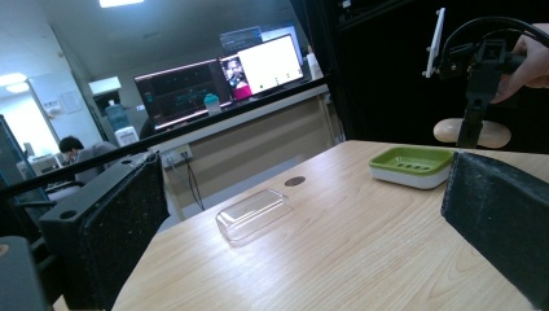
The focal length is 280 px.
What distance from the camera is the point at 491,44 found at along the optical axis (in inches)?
13.30

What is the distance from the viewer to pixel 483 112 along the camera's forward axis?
344mm

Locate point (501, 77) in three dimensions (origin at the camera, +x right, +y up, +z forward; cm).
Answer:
(28.3, 9.8, 34.8)

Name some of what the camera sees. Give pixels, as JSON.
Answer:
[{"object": "soap dish", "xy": [412, 166]}]

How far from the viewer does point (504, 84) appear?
1.127ft

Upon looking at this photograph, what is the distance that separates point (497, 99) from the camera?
349 millimetres

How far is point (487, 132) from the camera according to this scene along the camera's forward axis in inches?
15.00

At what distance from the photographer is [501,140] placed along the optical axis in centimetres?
37.4

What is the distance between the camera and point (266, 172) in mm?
1780

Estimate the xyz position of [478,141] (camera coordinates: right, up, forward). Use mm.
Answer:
(282, 19, 385)

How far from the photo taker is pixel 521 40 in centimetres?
34.5
